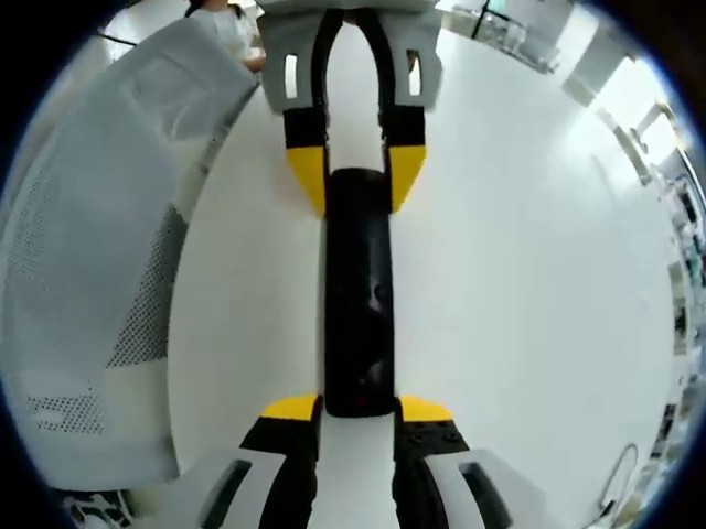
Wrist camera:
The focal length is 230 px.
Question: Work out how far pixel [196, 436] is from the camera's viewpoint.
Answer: 107 mm.

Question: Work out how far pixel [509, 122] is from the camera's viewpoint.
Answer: 190 mm.

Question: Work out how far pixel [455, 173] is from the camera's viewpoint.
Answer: 161 mm.

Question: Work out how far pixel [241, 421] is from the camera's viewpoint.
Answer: 114 mm.

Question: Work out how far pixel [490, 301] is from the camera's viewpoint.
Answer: 137 mm.

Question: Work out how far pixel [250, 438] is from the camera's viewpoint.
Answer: 60 mm.

